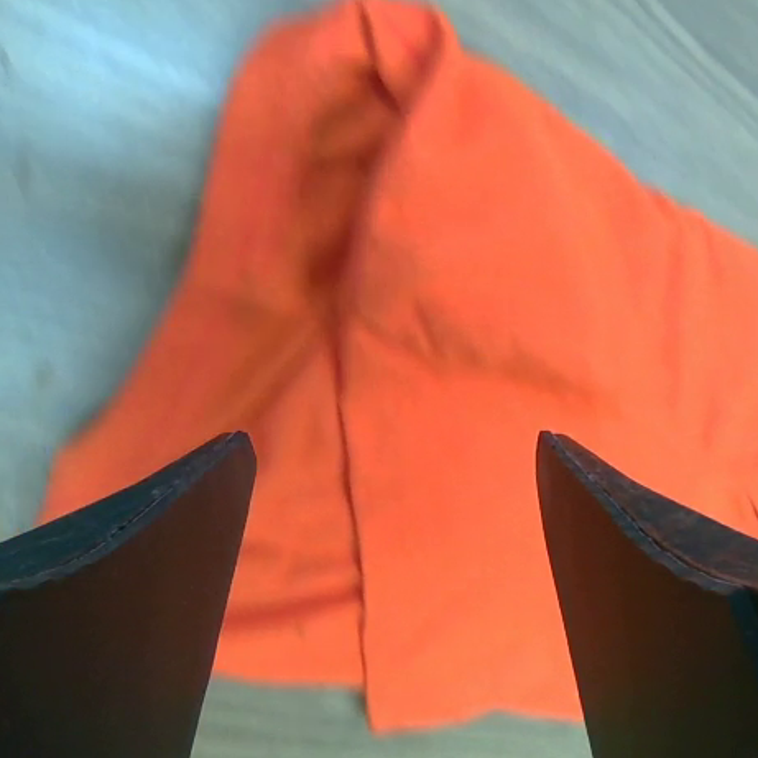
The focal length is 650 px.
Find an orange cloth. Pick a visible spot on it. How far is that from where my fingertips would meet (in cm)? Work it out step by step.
Where the fingertips would meet: pixel (393, 446), depth: about 14.9 cm
Orange cloth: pixel (431, 280), depth: about 19.1 cm
Ahead = object depth - fingertip depth = 19.1 - 14.9 = 4.2 cm
Right of the fingertips: about 1.0 cm
Down from the fingertips: about -4.5 cm
Distance = sqrt(ahead^2 + right^2 + down^2) = sqrt(4.2^2 + 1.0^2 + (-4.5)^2) = 6.2 cm
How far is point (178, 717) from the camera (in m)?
0.107
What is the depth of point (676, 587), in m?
0.073
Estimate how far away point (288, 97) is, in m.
0.170
